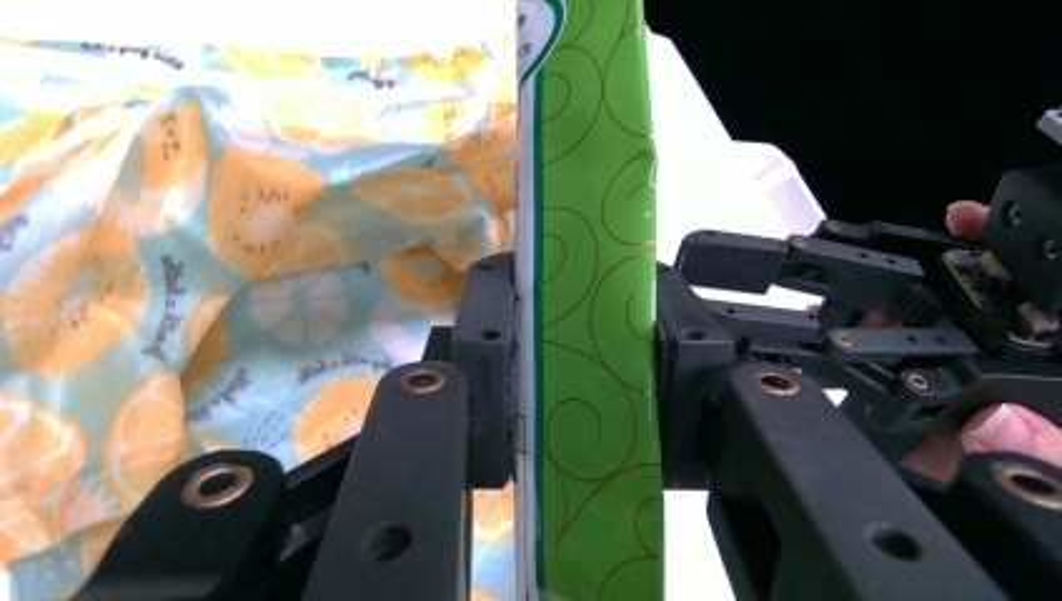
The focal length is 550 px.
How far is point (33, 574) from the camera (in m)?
0.13
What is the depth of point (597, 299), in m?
0.09
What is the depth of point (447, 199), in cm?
22.1
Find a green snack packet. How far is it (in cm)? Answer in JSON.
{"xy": [594, 301], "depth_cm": 8.6}
